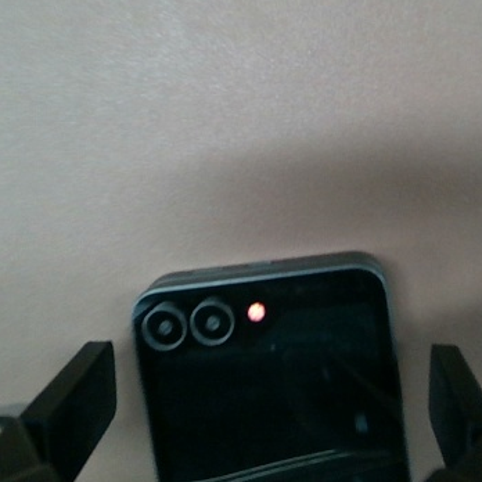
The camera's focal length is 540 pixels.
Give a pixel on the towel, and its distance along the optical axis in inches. no towel visible
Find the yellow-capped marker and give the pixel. no yellow-capped marker in view
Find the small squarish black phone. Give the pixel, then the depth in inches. x=268, y=376, 5.8 inches
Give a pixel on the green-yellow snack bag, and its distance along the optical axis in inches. not in frame
